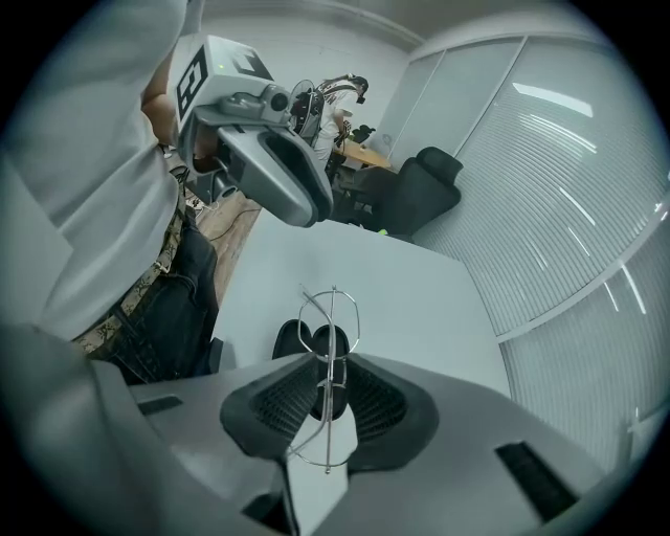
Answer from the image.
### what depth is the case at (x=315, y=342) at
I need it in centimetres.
approx. 27.3 centimetres

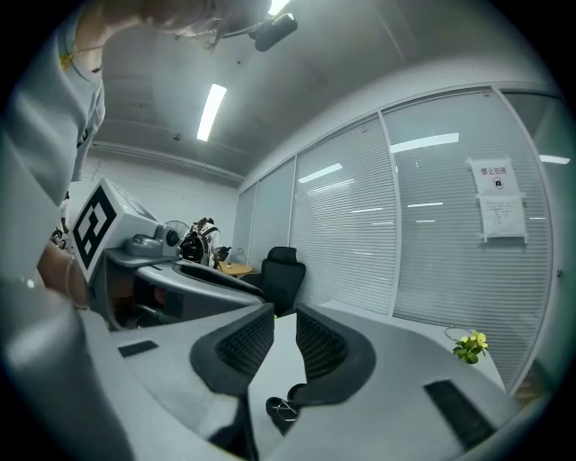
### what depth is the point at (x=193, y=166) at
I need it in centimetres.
approx. 231.8 centimetres

